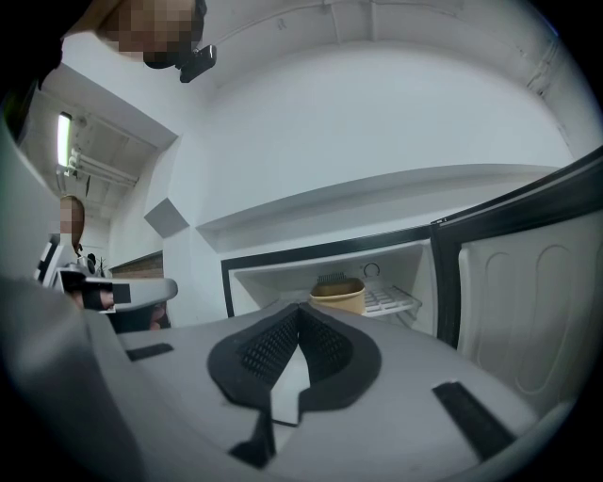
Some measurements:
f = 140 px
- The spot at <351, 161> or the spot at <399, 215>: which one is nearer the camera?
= spot at <351, 161>
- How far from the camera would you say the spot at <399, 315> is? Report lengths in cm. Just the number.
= 29.7
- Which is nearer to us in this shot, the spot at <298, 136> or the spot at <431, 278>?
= spot at <431, 278>
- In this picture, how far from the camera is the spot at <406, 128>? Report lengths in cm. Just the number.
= 45.7
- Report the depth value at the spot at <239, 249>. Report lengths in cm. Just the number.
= 80.0
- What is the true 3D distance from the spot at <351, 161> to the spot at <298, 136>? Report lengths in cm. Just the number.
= 28.7
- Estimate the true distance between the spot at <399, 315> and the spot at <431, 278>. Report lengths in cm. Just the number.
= 19.3
